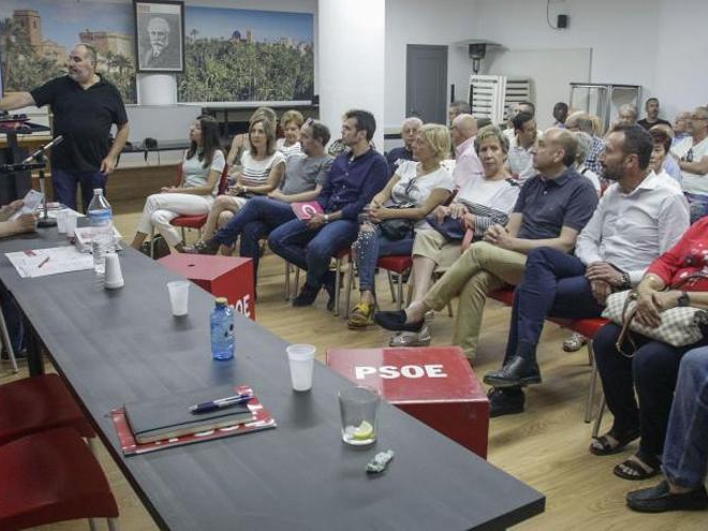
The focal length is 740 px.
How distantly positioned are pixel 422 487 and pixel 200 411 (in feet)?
1.77

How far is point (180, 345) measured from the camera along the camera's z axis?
81.8 inches

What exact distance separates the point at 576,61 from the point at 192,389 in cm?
1046

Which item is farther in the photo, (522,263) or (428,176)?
(428,176)

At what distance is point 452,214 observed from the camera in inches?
168

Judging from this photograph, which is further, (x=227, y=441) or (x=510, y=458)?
(x=510, y=458)

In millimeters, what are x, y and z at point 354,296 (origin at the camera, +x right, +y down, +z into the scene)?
(5, 213, 5088)

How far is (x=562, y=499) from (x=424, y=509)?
5.08ft

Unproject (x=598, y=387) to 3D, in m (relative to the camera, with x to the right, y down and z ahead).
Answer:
(1.20, 0.60, 3.61)

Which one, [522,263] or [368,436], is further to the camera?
[522,263]

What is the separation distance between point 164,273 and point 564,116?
293 inches

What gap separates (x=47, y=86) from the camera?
4944mm

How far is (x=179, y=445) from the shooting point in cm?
154

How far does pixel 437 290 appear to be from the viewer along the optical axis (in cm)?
385

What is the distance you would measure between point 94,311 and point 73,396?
590mm

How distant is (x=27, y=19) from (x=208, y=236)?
5.02 m

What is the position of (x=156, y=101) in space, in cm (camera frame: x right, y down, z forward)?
(-254, -211, 961)

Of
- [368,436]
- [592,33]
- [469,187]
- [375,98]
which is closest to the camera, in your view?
[368,436]

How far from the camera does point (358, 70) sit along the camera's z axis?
6392mm

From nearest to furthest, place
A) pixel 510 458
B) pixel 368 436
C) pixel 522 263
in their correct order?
pixel 368 436
pixel 510 458
pixel 522 263

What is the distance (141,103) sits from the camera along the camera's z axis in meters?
9.70

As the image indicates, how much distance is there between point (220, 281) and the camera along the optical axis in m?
3.54

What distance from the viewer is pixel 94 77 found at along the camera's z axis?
5070 mm
